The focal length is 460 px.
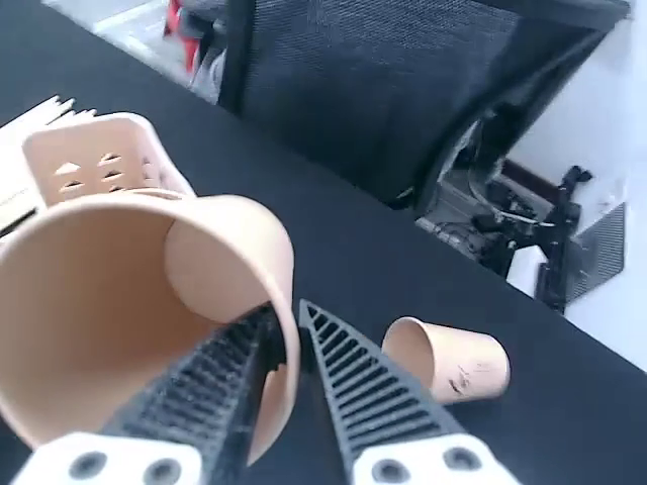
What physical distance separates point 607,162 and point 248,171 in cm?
126.7

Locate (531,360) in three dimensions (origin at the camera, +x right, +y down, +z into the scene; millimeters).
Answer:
(204, 119, 441)

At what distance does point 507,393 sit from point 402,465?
38.9 centimetres

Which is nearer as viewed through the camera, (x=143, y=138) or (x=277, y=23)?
(x=143, y=138)

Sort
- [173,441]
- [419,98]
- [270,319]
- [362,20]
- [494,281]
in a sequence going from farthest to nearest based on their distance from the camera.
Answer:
[419,98], [362,20], [494,281], [270,319], [173,441]

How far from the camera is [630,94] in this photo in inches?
48.84

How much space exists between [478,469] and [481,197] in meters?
1.549

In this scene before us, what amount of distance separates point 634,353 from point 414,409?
956mm

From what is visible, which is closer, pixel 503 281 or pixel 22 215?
pixel 22 215

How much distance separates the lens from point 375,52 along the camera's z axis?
60.2cm

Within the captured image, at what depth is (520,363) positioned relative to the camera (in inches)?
17.15

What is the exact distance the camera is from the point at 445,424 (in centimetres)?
8.5

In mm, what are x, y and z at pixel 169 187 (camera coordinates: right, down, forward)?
(-96, -31, 296)

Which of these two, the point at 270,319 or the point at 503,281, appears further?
the point at 503,281

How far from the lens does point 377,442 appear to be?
3.30 inches

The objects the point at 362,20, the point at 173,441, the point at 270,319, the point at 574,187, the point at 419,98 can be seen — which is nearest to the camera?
the point at 173,441

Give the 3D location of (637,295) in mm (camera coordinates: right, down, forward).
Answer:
(632, 118, 911)

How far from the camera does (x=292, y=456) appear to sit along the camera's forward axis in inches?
13.51

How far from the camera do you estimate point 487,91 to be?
656mm

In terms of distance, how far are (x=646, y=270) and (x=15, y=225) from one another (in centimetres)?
105.9

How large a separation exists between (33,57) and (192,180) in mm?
240

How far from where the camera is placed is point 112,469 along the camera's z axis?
0.072m

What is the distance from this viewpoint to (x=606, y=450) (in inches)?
16.01
